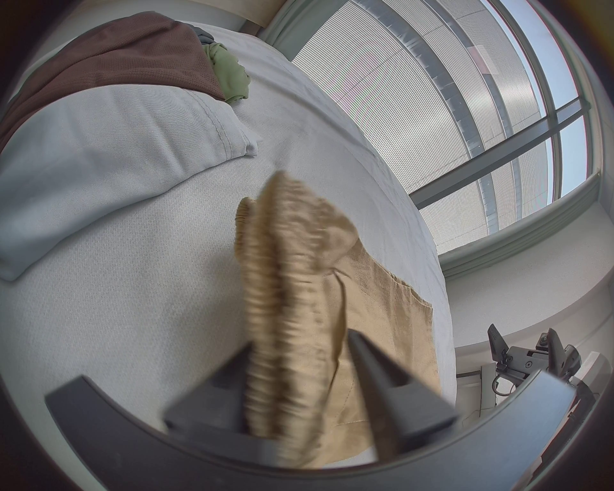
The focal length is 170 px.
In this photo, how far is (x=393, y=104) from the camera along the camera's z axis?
2.501ft

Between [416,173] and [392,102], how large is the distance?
21.66 inches

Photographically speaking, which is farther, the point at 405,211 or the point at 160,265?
the point at 405,211

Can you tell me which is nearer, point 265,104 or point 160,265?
point 160,265

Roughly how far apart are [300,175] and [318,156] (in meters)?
0.088

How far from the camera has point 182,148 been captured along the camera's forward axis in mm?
92

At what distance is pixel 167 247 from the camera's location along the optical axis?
0.086 m

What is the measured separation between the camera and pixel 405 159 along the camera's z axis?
1.018 metres

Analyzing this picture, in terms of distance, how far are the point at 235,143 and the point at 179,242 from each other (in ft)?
0.332

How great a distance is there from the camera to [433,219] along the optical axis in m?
1.224

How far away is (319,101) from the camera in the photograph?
47.7 centimetres

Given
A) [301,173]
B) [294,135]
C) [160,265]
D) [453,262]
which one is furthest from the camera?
[453,262]

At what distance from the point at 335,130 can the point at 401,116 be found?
82.6 centimetres

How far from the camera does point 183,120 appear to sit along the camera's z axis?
87 mm

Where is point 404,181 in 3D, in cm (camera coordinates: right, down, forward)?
(77.0, -51.6, 114.7)

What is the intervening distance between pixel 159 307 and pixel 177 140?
4.46 inches

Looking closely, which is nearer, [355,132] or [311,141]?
[311,141]

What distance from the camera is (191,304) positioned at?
0.280ft

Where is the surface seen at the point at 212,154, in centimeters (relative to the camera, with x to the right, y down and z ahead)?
(-7.8, -7.6, 11.5)

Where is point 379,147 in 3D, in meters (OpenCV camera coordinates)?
(0.507, -0.691, 1.000)

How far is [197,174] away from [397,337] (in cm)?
28.8

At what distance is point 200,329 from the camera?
0.274 feet

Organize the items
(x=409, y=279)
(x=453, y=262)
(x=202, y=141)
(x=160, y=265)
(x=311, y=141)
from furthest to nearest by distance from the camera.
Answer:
(x=453, y=262) > (x=409, y=279) > (x=311, y=141) > (x=202, y=141) > (x=160, y=265)
